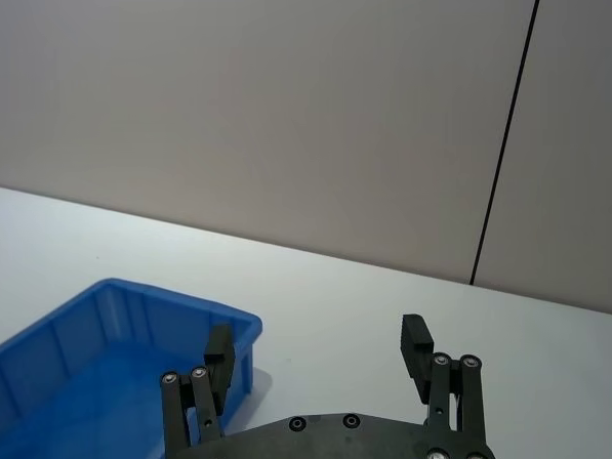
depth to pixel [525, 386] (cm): 37.7
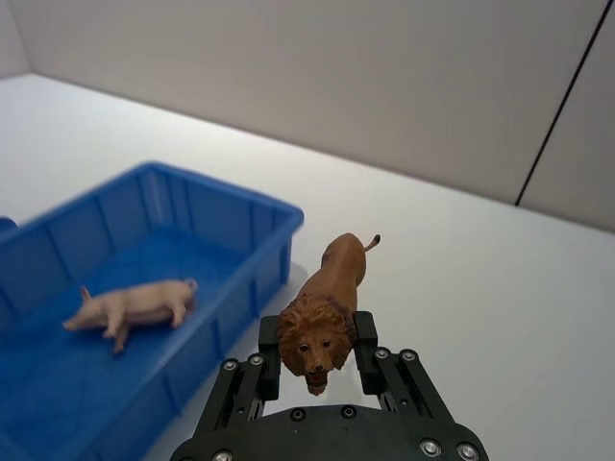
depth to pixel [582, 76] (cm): 39.0
